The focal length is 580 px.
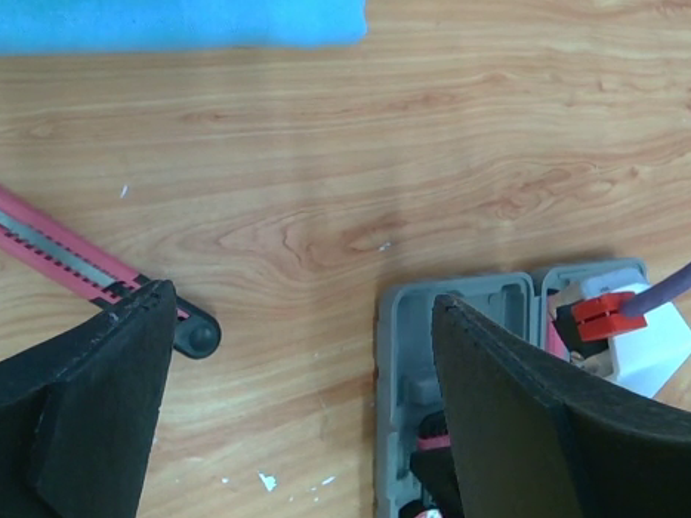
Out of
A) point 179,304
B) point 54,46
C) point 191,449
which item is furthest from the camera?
point 191,449

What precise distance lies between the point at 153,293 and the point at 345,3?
0.233m

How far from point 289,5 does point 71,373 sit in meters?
0.251

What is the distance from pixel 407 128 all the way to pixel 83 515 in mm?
319

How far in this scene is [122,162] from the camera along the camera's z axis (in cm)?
28.4

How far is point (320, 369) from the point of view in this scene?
1.183ft

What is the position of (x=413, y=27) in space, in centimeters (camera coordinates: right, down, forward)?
(4.4, -14.9, 36.7)

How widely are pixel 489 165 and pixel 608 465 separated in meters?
0.368

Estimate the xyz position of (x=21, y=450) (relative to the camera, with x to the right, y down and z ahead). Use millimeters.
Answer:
(-41, 24, 71)

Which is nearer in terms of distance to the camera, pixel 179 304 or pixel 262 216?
pixel 179 304

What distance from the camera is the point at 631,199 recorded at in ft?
1.649

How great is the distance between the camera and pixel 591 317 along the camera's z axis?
0.254 meters

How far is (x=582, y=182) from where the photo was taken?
1.535 ft

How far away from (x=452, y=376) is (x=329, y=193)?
0.231 metres

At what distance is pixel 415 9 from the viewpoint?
36.6cm

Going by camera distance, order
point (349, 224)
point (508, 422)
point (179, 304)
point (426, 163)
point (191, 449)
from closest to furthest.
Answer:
1. point (508, 422)
2. point (179, 304)
3. point (191, 449)
4. point (349, 224)
5. point (426, 163)

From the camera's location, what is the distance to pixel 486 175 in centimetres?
41.4

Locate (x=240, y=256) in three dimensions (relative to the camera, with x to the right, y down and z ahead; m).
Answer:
(-0.060, -0.001, 0.324)

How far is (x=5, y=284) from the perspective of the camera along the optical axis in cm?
26.3

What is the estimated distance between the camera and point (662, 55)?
504mm

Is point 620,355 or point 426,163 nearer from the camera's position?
point 620,355

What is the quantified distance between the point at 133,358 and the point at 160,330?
0.020 metres

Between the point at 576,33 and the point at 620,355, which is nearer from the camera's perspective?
the point at 620,355
